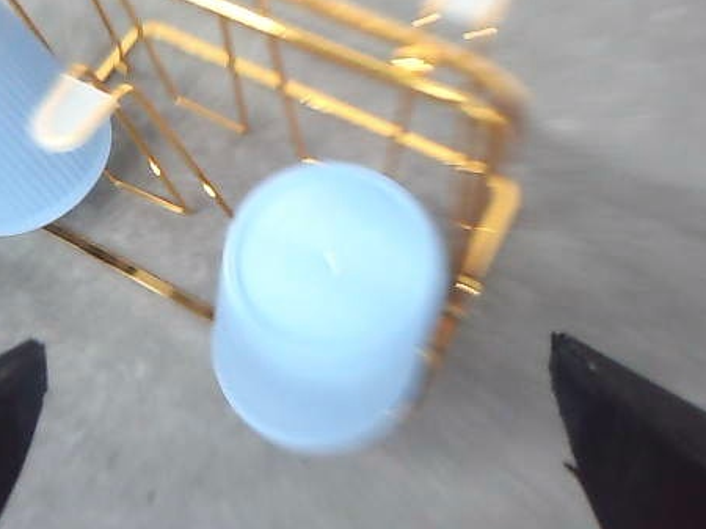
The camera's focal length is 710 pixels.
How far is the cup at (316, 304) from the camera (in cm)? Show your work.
Physical size ≈ 5.9 cm
Edges: (220, 277), (429, 337)
Apparent size = sqrt((429 - 220)^2 + (337 - 277)^2) = 217 px
Depth = focal length * physical size / apparent size = 710 * 5.9 / 217 = 19.3 cm
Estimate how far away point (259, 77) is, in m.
0.387
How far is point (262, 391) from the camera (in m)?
0.213
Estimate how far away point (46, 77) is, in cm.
29.4
